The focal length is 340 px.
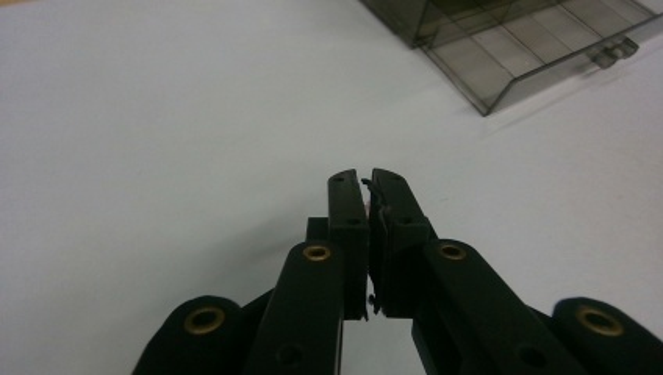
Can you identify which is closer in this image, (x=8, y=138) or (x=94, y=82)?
(x=8, y=138)

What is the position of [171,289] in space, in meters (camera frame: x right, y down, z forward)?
(-0.071, 0.045, 0.149)

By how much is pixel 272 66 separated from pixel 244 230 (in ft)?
0.388

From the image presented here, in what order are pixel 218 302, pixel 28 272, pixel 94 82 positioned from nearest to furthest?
pixel 218 302 < pixel 28 272 < pixel 94 82

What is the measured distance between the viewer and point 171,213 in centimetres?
16.7

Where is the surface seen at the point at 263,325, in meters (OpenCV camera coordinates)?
(-0.011, 0.022, 0.054)

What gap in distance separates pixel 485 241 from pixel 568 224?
2.00 inches

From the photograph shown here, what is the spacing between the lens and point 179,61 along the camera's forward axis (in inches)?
8.71

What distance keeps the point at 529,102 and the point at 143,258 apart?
0.249 m

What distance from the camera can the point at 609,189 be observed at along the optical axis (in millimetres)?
195

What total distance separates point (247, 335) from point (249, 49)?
21.4 centimetres

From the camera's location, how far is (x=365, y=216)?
0.084 metres

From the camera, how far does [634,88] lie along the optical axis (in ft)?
0.799

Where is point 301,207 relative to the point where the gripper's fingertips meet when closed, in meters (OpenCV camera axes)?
(-0.025, 0.002, 0.061)

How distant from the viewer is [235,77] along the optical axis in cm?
21.8

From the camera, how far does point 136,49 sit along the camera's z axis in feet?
0.736

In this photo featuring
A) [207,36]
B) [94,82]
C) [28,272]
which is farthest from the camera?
[207,36]

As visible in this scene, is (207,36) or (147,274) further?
(207,36)

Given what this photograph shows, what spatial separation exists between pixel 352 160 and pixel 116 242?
0.409ft

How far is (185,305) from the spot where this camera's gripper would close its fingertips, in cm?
6.5

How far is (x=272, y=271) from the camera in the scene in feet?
0.514

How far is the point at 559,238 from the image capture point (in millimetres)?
177

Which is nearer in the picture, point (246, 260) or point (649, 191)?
point (246, 260)

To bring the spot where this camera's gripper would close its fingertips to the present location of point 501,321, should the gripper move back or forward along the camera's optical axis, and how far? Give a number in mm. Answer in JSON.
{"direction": "back", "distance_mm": 59}

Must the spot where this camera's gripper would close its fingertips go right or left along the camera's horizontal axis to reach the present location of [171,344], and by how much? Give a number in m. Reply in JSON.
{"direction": "left", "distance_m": 0.035}

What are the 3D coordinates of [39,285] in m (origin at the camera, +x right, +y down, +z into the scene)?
(-0.127, 0.042, 0.146)

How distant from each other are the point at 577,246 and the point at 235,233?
17.5 centimetres
